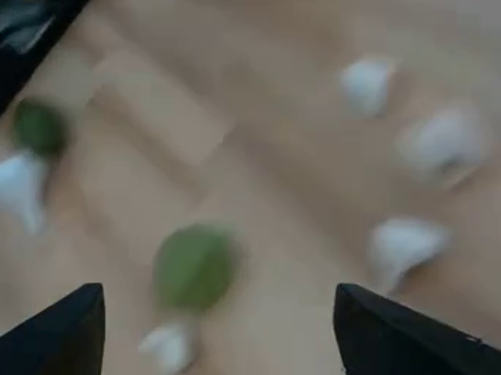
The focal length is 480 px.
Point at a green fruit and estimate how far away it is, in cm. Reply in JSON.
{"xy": [194, 264], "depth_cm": 30.4}
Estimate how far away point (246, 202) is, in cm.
34.1
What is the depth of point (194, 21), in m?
0.443
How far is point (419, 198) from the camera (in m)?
0.275
